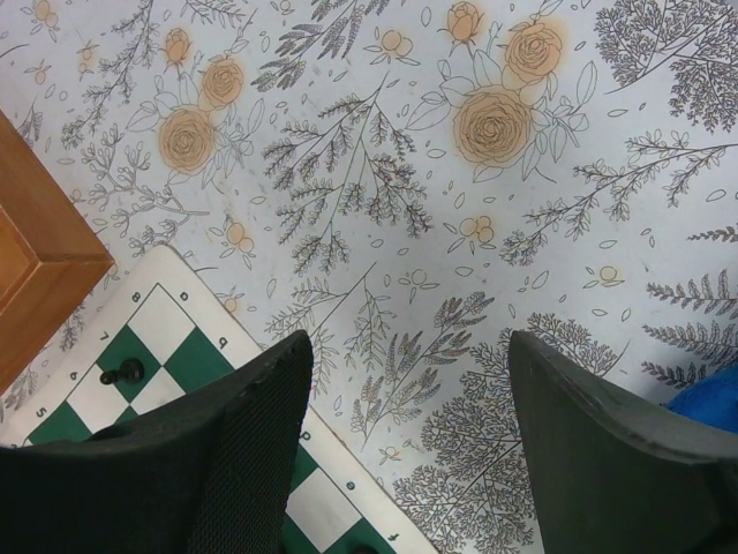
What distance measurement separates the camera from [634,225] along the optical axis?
0.23 metres

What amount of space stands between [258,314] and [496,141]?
0.538 feet

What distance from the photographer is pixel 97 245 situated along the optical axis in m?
0.33

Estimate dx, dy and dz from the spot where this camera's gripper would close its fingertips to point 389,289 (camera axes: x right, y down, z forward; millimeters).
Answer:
(-2, -13, 121)

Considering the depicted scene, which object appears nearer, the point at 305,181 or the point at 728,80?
the point at 728,80

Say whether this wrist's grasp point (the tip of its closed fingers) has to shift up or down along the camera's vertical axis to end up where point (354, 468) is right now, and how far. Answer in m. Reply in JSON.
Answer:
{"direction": "down", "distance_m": 0.087}

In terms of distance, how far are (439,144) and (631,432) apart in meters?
0.21

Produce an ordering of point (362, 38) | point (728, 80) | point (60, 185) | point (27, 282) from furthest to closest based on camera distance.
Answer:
point (60, 185) → point (27, 282) → point (362, 38) → point (728, 80)

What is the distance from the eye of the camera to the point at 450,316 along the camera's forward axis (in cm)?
25.8

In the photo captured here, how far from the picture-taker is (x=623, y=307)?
0.751 ft

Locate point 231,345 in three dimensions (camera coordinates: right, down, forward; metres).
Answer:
(-0.081, 0.041, 0.303)

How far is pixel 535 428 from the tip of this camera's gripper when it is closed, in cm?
4.6

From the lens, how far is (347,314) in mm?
278

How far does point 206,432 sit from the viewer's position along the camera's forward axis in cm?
7.7

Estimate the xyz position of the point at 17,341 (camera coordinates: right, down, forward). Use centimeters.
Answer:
(-21.9, 4.0, 33.0)

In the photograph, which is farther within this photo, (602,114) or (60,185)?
(60,185)

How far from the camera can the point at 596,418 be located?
0.08 metres

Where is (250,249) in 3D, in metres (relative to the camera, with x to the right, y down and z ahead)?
(-0.068, -0.016, 0.297)

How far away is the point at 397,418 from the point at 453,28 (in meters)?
0.21

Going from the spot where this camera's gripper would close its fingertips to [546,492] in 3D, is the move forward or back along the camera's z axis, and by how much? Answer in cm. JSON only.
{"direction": "back", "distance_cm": 4.3}

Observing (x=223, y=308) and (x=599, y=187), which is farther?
(x=223, y=308)

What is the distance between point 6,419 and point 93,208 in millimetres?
166

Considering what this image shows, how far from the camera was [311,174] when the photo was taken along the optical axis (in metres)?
0.28

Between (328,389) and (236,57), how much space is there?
19.7cm

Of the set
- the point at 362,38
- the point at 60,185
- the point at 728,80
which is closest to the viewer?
the point at 728,80

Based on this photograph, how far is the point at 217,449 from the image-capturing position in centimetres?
7.9

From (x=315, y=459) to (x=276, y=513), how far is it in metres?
0.18
